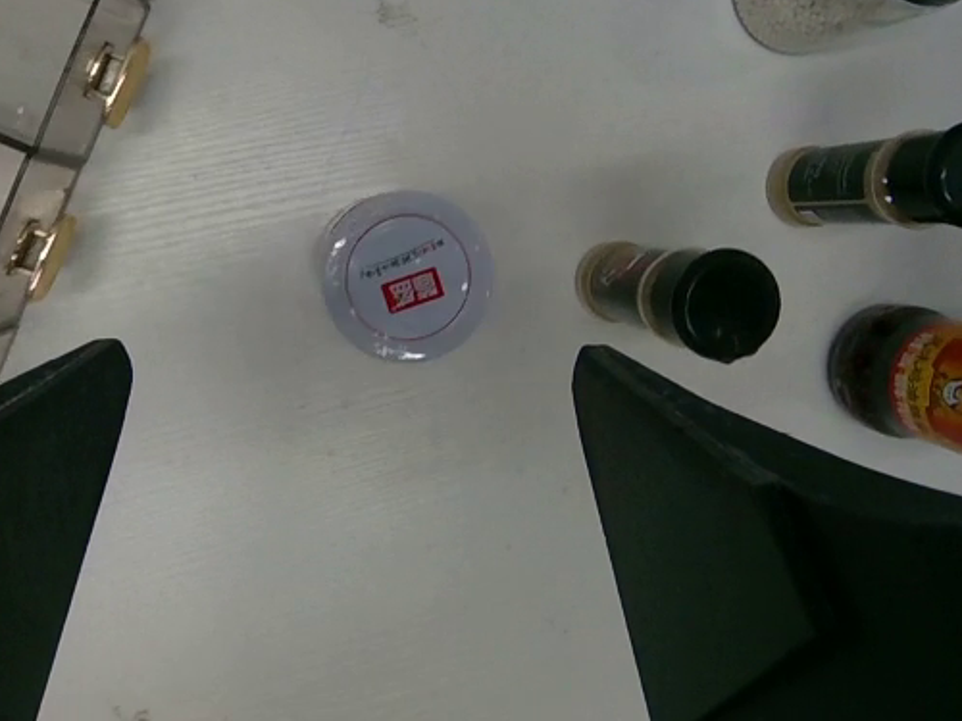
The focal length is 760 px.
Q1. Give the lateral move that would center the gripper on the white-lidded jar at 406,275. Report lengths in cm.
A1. right: 1.5 cm

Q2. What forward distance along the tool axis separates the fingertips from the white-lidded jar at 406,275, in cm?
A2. 8.4 cm

